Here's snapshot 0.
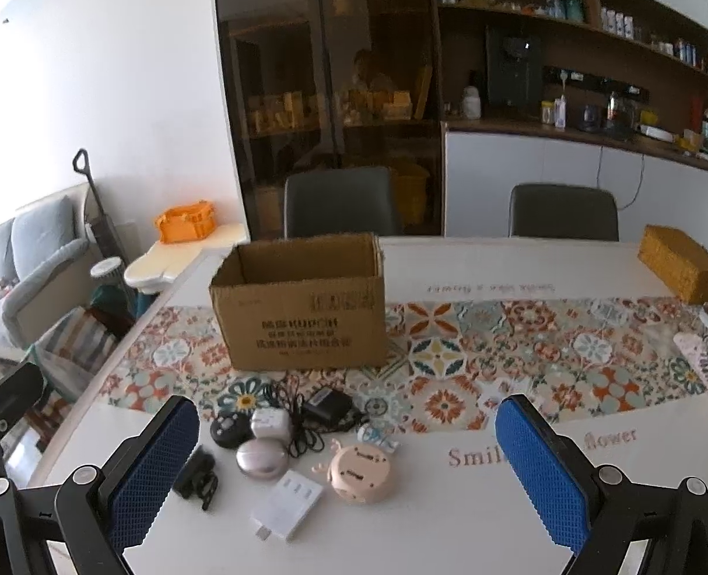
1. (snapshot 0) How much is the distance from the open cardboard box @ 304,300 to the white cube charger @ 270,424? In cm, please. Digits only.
15.9
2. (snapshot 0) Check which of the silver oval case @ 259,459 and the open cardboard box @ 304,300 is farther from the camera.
open cardboard box
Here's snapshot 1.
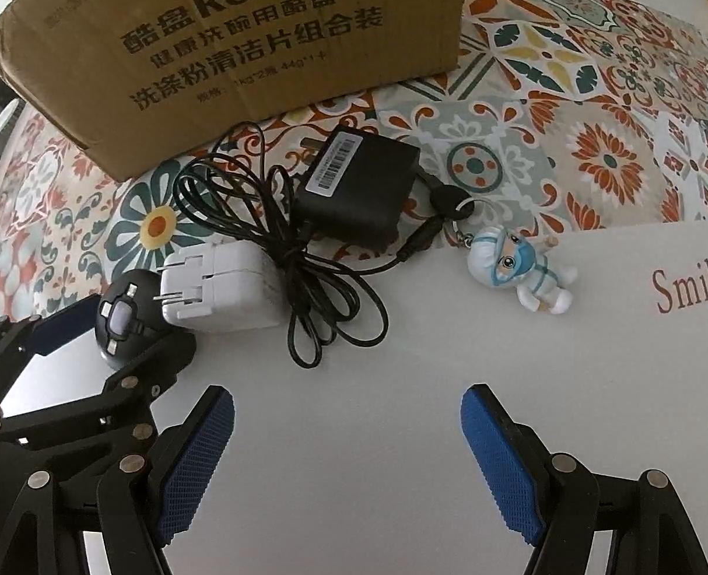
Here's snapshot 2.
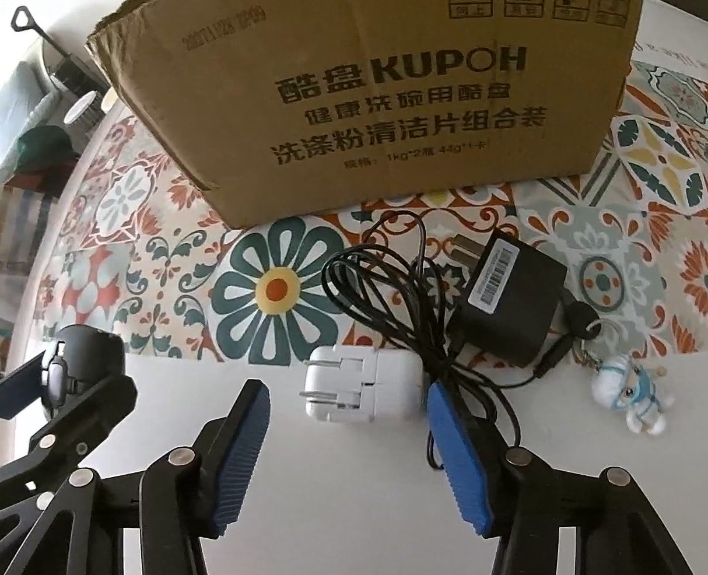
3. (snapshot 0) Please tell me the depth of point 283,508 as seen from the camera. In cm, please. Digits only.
31.9
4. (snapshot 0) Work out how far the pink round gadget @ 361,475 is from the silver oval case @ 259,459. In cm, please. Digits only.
11.9
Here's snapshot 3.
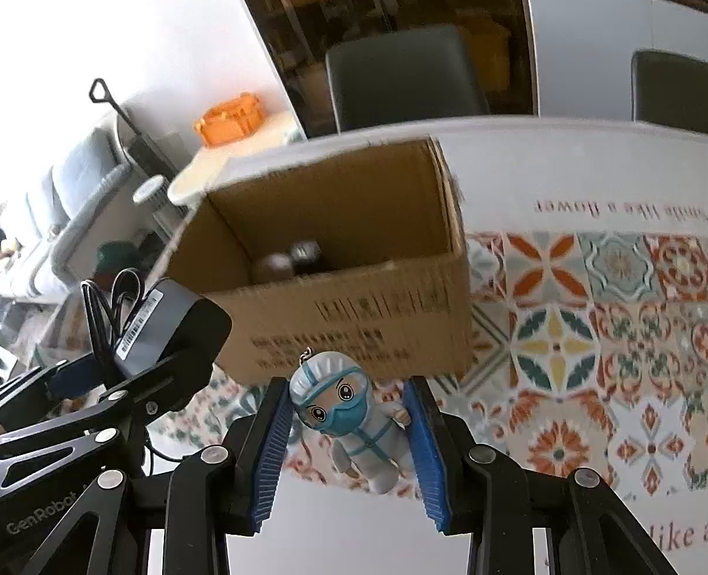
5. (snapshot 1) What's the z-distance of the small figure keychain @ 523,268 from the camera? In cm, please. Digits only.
13.3
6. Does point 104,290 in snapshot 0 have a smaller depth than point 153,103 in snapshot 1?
No
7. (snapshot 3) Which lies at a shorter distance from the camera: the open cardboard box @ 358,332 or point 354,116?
open cardboard box @ 358,332
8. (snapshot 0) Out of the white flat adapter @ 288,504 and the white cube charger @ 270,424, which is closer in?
white flat adapter
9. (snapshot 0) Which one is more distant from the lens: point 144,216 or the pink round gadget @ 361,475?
point 144,216
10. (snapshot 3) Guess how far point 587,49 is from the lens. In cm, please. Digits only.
67.2
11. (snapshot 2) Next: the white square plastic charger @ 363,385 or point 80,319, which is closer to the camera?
white square plastic charger @ 363,385
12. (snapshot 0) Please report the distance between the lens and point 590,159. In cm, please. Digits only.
111.9
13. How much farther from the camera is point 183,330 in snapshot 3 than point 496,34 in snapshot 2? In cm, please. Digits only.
3.4
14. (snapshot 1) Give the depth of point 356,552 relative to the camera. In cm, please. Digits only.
13.0
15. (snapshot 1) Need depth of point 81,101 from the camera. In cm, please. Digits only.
12.7
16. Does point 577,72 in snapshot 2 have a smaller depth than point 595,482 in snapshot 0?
No
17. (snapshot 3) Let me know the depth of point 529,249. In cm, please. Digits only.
36.6
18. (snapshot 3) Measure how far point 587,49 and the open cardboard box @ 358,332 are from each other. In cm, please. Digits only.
103.6
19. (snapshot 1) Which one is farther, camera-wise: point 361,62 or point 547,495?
point 361,62
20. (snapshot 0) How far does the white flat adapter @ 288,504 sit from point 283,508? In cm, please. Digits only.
0.7
